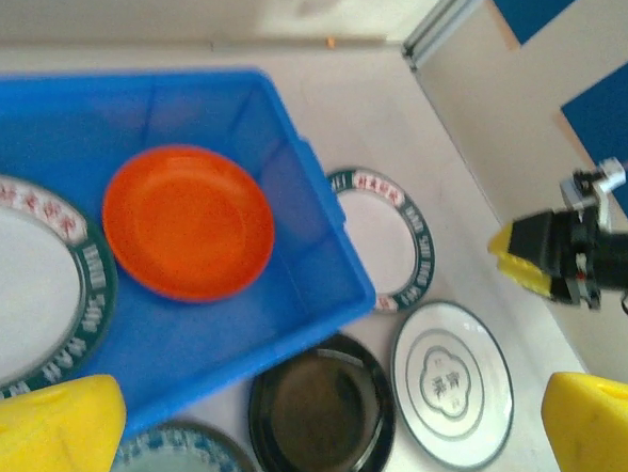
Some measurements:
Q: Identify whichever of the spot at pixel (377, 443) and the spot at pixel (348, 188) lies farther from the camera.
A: The spot at pixel (348, 188)
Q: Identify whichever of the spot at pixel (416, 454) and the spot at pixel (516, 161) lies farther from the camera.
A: The spot at pixel (516, 161)
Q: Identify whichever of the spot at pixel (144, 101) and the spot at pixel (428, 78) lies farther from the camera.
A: The spot at pixel (428, 78)
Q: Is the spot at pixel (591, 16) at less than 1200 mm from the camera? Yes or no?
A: Yes
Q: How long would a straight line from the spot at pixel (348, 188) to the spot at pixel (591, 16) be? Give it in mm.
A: 411 mm
